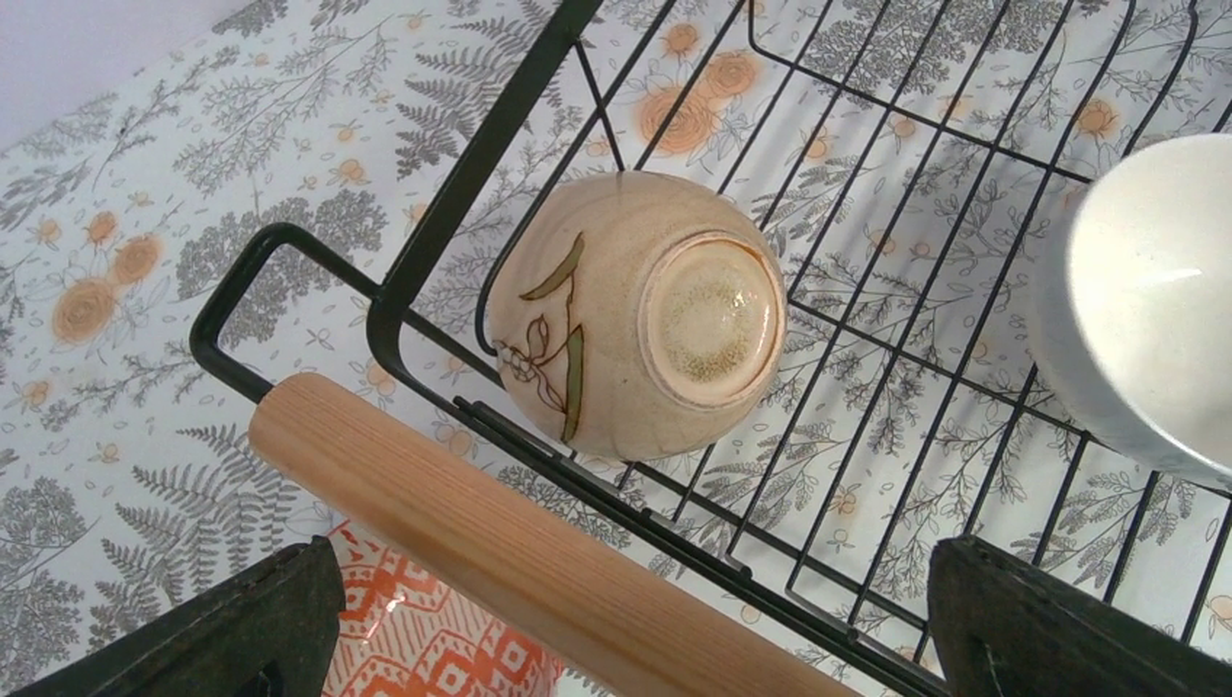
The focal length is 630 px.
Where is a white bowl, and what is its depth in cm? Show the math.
Pixel: (1131, 279)
Edges: (1130, 156), (1130, 456)
Size in pixels = 456 - 156 = 300 px
Real size ~ 10.1 cm
Depth = focal length * real size / size in pixels = 630 * 10.1 / 300 = 21.2 cm
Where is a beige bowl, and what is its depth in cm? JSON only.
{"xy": [639, 305], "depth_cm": 19.9}
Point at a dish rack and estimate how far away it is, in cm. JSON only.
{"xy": [695, 494], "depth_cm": 28.8}
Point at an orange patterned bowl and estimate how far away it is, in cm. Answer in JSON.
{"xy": [424, 645], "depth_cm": 27.5}
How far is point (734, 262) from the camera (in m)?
0.212
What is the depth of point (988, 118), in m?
0.325
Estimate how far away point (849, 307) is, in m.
0.304
